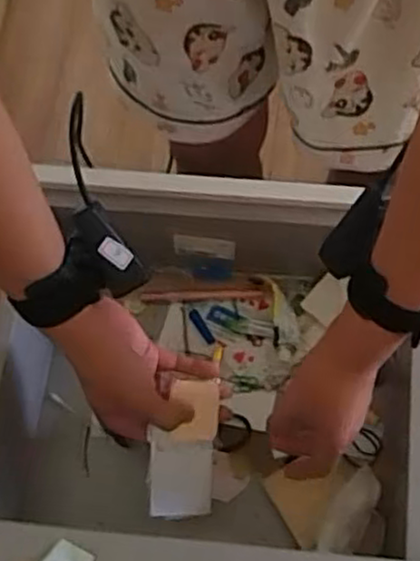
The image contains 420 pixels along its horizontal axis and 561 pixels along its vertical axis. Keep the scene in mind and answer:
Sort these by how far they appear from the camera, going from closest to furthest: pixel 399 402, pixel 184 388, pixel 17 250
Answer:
pixel 17 250
pixel 184 388
pixel 399 402

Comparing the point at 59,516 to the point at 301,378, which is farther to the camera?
the point at 59,516

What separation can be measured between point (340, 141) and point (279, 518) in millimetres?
381

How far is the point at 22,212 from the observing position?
0.472 meters

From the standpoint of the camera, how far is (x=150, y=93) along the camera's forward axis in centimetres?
74.1

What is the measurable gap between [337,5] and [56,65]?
1.152 meters

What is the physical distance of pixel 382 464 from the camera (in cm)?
62.6

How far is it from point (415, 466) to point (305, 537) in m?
0.130

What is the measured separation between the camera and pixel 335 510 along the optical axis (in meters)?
0.593

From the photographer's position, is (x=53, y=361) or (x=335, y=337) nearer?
(x=335, y=337)

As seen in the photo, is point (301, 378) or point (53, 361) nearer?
point (301, 378)

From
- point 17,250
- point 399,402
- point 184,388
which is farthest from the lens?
point 399,402

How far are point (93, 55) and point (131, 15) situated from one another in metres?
1.013

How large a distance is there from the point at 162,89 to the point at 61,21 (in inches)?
40.08

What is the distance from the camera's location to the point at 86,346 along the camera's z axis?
51.9 centimetres

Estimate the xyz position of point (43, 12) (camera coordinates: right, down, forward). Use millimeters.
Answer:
(-369, -593, 1632)

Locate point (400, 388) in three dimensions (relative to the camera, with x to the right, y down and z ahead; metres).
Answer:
(0.180, 0.101, 0.641)

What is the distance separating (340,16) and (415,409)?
0.324 metres

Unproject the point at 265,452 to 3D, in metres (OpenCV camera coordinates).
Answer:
(0.052, 0.164, 0.648)

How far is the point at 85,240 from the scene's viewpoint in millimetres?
514

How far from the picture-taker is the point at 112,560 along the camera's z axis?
490 mm

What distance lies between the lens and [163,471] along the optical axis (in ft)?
1.904

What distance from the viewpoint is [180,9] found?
619mm
